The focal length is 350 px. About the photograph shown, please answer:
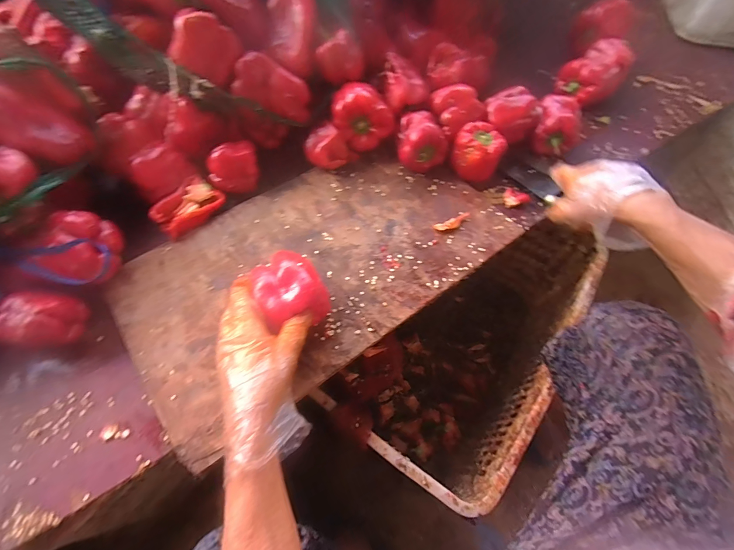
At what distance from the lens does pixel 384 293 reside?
1.549 feet

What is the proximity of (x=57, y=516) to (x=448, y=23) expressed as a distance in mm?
933

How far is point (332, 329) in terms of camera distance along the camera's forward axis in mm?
445

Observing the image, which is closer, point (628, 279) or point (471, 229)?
point (471, 229)

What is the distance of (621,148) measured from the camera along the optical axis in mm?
641

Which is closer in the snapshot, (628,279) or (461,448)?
(461,448)

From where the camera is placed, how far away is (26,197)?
0.414 metres

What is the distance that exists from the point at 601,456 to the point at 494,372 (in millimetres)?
407

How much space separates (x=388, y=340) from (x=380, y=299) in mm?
115

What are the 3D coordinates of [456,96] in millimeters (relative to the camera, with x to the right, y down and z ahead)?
(145, -290, 562)

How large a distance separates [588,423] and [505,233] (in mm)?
272

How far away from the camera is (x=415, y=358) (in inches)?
31.04

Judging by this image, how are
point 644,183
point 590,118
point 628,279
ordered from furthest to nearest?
point 628,279, point 590,118, point 644,183

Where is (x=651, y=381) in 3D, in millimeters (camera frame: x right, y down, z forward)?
(293, 110, 357)

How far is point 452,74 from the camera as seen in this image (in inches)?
23.18

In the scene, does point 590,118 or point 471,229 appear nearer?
point 471,229

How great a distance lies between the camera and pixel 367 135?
0.562 m

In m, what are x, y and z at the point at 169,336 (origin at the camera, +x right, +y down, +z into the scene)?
(-0.250, 0.077, 0.438)

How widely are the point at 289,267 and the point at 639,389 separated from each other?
0.396 m

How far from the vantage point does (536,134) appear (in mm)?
591

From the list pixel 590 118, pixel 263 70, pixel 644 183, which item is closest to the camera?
pixel 644 183

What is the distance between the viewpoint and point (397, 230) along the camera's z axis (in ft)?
1.714

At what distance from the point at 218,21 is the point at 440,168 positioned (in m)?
0.386
